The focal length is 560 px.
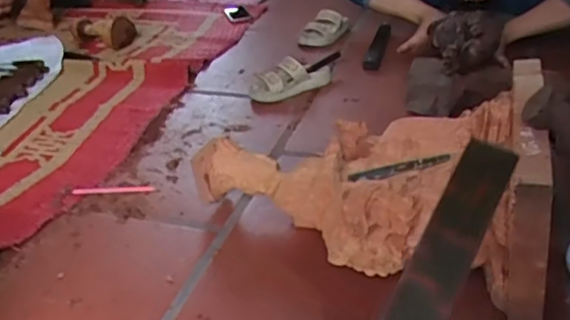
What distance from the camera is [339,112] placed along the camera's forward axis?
4.259ft

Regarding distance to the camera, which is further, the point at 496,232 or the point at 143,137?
the point at 143,137

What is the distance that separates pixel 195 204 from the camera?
988 mm

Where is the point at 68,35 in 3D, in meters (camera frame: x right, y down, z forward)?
(-0.725, -0.417, 1.868)

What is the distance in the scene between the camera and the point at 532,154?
643 mm

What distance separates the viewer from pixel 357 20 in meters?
1.786

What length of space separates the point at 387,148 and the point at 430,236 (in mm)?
661

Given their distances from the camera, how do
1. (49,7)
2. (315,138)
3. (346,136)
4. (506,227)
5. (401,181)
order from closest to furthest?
(506,227) < (401,181) < (346,136) < (315,138) < (49,7)

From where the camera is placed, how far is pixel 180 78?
57.83 inches

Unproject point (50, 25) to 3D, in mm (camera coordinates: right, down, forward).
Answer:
(-871, -501, 2073)

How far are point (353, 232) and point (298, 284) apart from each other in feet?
0.486

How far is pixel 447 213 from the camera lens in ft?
0.512

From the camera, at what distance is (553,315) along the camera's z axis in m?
0.736

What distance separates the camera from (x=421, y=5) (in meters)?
1.652

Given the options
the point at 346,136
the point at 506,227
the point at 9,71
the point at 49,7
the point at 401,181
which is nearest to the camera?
the point at 506,227

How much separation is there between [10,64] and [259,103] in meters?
0.859

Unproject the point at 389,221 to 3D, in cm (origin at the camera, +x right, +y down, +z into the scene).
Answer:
(12.7, 7.5, 68.0)

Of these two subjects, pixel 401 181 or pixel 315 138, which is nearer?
pixel 401 181

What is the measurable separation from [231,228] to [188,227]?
7.2 centimetres

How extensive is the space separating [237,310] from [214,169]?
0.246 m

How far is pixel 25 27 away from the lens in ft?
6.956

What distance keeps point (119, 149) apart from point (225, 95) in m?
0.353

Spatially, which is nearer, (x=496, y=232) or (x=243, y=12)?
(x=496, y=232)
